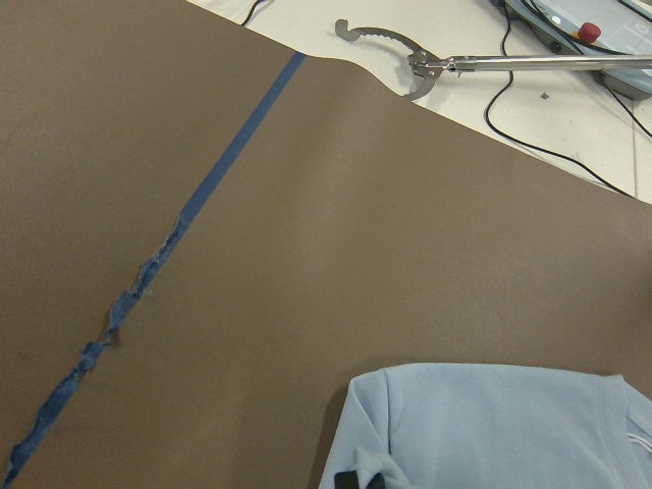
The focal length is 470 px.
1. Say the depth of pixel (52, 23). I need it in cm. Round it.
The depth is 36 cm.
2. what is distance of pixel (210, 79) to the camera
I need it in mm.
Depth: 366 mm.
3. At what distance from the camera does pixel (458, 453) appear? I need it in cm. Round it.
Roughly 26 cm from the viewpoint.
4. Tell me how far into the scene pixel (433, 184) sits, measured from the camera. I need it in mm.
It's 362 mm away.
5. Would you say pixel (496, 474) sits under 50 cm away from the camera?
Yes
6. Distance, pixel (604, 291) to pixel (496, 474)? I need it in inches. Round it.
Roughly 7 in in a straight line.
